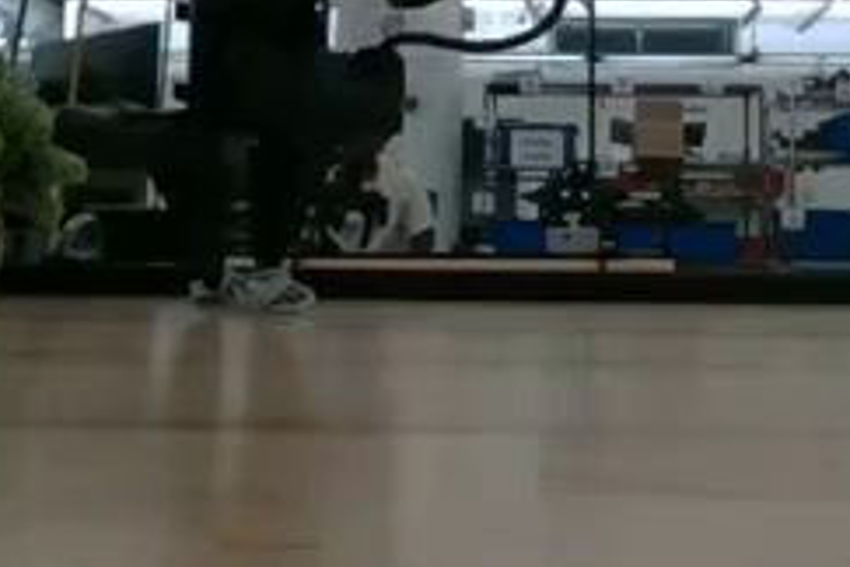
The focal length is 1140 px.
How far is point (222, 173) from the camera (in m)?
0.55
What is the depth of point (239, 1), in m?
0.55
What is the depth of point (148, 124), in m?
0.51
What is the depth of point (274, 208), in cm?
60.9
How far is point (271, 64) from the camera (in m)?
0.53
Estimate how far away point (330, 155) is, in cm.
60.9
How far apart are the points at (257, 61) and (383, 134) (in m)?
0.10
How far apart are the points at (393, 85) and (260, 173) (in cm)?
10.7
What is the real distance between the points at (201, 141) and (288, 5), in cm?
7.9
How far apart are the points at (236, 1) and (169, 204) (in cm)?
11.1
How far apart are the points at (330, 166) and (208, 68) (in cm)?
8.3
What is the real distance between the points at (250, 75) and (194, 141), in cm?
4.1
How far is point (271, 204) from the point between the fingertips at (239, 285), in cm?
4.5
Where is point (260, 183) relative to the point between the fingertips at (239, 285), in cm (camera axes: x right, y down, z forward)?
0.7, -5.2, 1.8
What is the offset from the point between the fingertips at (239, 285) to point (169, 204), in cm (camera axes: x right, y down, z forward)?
-3.0, -4.4, -2.2
